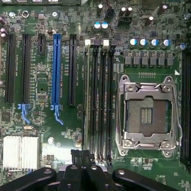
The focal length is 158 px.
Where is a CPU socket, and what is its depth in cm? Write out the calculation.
Pixel: (147, 115)
Edge pixels: (148, 149), (150, 83)
Apparent span = √((150 − 148)² + (149 − 83)²) = 66 px
Physical span ≈ 8.3 cm
Depth = focal length × physical span / apparent span = 158 × 8.3 / 66 = 19.9 cm
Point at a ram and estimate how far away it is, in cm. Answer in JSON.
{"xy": [86, 99], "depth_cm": 20.3}
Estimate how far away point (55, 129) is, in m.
0.205
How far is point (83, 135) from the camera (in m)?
0.203
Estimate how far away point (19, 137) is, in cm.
20.1
